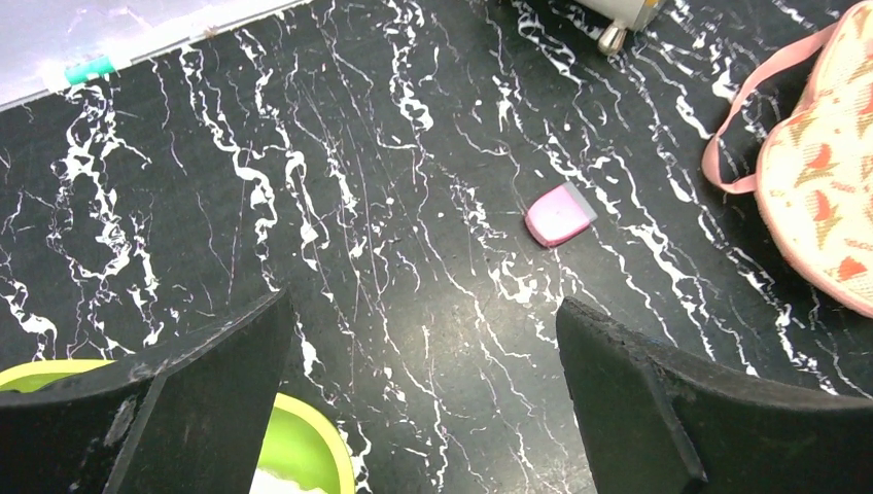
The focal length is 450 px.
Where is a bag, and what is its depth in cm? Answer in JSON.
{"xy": [810, 184], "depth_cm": 36.5}
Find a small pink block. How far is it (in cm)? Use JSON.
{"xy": [562, 215], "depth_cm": 38.5}
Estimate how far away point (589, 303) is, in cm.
38.5
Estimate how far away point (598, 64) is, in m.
0.455
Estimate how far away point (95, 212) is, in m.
0.410
